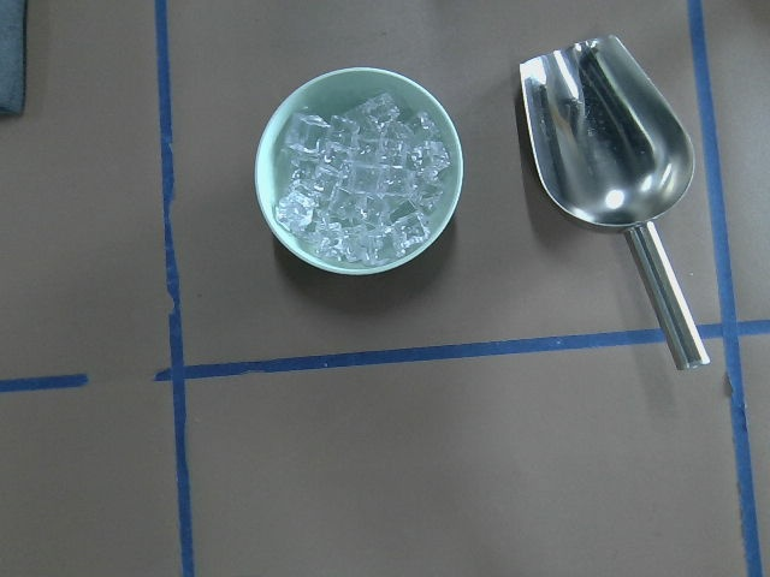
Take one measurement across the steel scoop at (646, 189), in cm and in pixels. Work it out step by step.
Physical size ≈ 7.6 cm
Opposite edges: (597, 227), (692, 155)
Size in the image = √((692 - 597)² + (227 - 155)²) = 119 px
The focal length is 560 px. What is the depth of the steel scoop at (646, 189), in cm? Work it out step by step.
Distance from the camera = focal length · physical size / size in the image = 560 · 7.6 / 119 = 35.8 cm
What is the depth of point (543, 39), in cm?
41.0
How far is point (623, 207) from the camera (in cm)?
37.0
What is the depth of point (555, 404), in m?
0.397
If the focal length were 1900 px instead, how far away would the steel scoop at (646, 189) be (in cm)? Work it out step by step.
Distance from the camera = focal length · physical size / size in the image = 1900 · 7.6 / 119 = 121.3 cm
